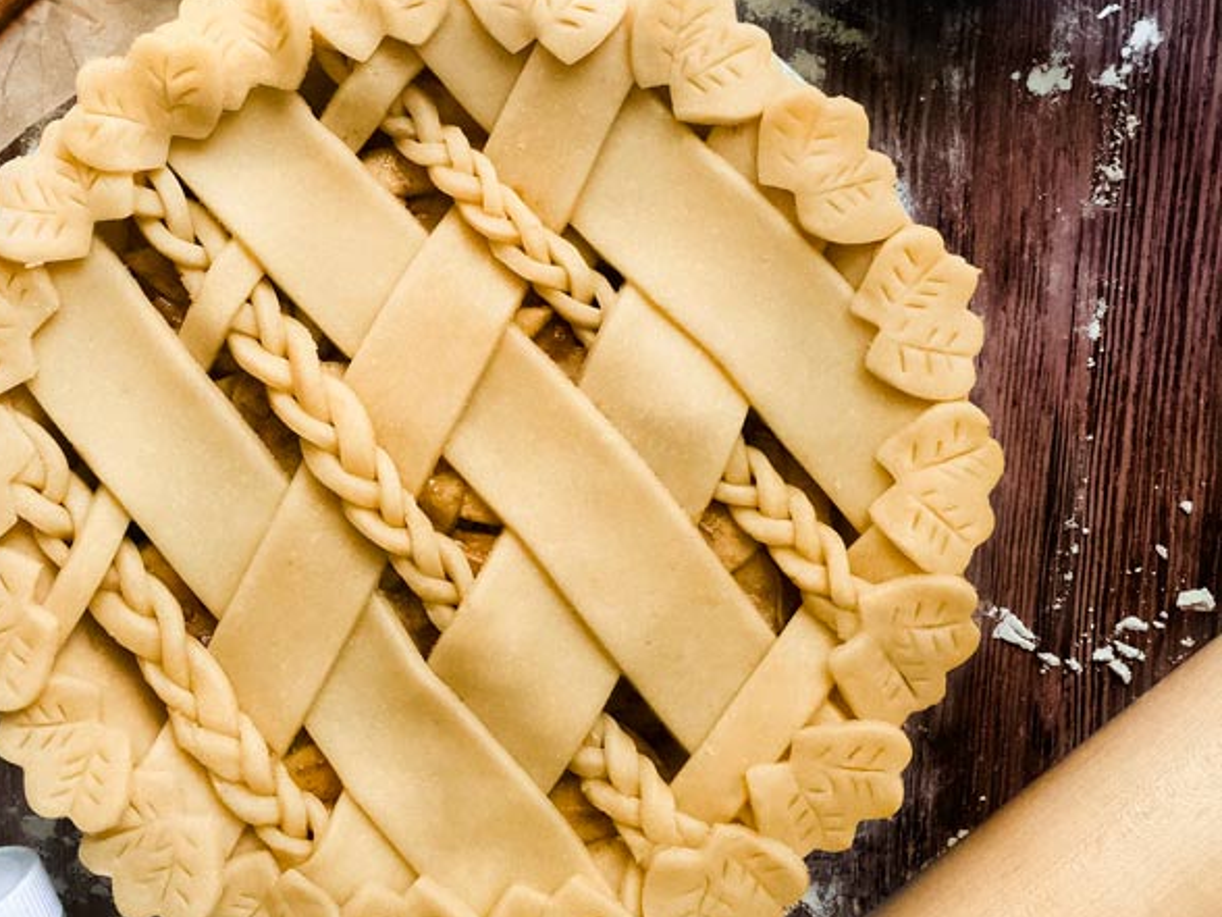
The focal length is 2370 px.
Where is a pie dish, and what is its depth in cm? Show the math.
Location: (452, 468)
Edge pixels: (19, 161), (900, 793)
Apparent span = √((900 − 19)² + (793 − 161)²) = 1084 px
Real span ≈ 25.4 cm
Depth = focal length × real span / apparent span = 2370 × 25.4 / 1084 = 55.5 cm
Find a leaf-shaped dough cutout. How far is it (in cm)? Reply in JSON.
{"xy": [720, 895], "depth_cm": 56.1}
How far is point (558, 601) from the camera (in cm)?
55.7
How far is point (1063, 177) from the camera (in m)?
0.636
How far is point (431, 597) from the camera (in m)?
0.554
